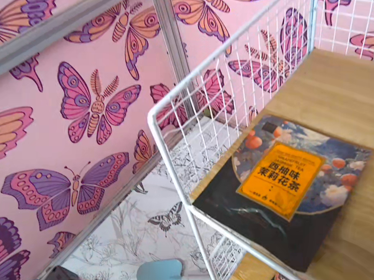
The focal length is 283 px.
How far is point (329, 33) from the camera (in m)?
0.513
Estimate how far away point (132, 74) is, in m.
0.710
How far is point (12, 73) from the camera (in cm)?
50.6
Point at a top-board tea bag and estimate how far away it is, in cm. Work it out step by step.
Pixel: (286, 183)
Edges: (235, 150), (338, 213)
Span in the image = √((338 - 235)² + (213 - 150)²) = 121 px
True span ≈ 7.7 cm
Depth = focal length × true span / span in the image = 283 × 7.7 / 121 = 18.0 cm
